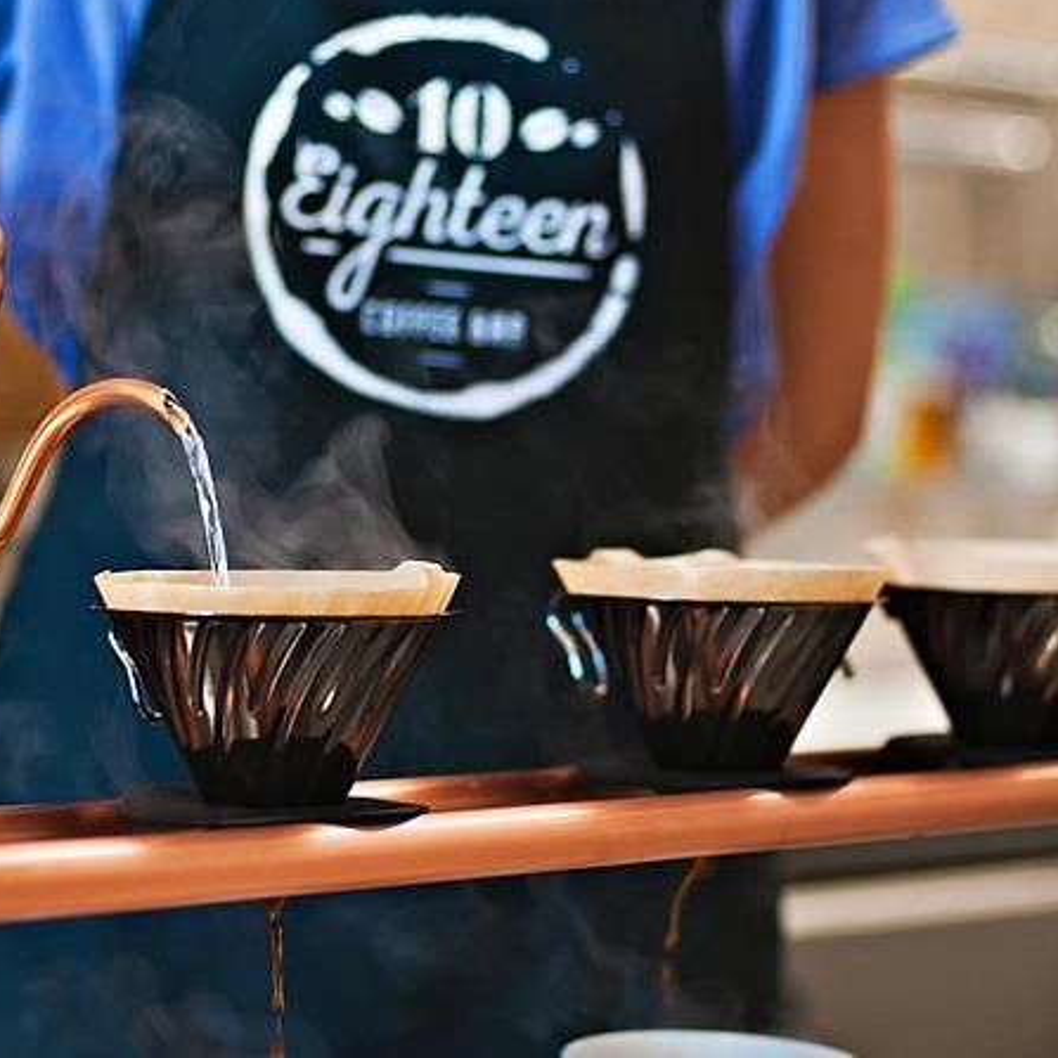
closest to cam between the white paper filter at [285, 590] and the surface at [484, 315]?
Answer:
white paper filter at [285, 590]
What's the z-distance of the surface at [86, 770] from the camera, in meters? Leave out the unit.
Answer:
1.62
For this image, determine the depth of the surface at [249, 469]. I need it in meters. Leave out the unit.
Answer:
1.61
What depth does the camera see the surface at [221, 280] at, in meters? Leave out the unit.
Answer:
1.62
